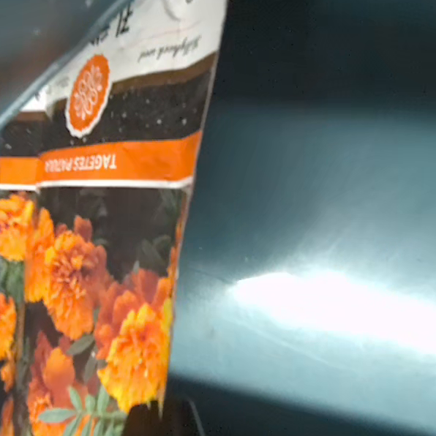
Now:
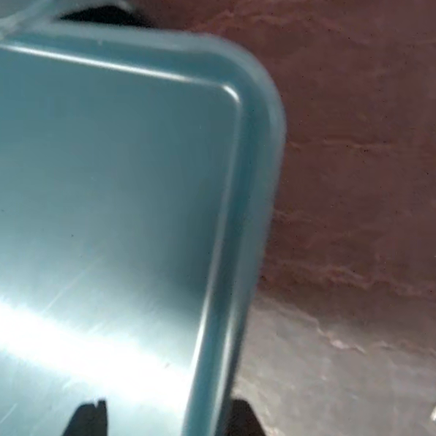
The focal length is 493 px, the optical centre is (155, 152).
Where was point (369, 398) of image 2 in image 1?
out of view
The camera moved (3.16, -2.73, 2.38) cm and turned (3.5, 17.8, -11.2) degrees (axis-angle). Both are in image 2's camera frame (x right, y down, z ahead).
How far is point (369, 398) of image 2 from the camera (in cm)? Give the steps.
In image 1: out of view, so can't triangulate
Estimated depth ≈ 12.8 cm
